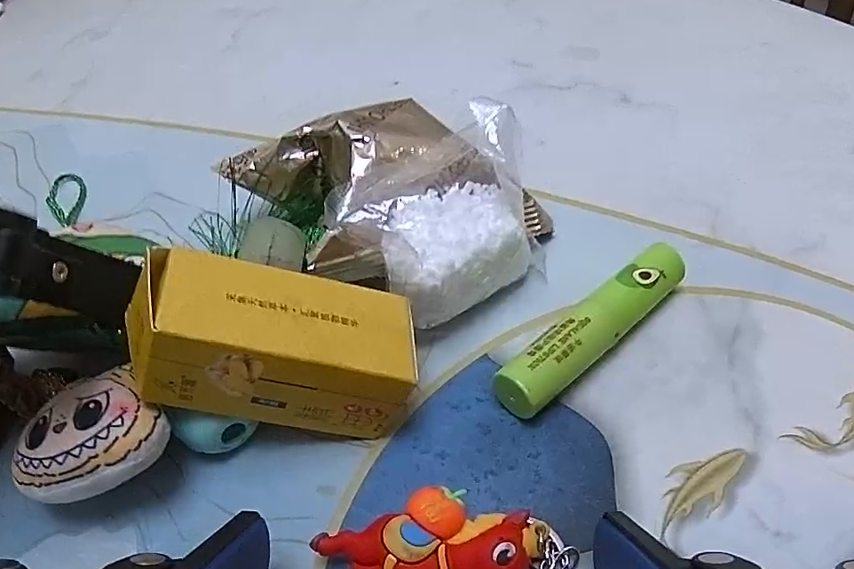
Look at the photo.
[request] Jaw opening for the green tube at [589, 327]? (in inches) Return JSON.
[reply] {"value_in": 0.7}
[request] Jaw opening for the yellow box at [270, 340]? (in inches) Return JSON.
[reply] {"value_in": 1.7}
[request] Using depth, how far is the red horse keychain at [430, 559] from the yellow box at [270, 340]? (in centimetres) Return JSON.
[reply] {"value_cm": 6.7}
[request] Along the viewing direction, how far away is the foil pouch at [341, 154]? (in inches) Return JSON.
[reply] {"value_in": 8.3}
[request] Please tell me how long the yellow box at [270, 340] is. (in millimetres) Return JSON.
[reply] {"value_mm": 80}
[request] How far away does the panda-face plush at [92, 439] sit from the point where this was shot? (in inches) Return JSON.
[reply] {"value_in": 6.3}
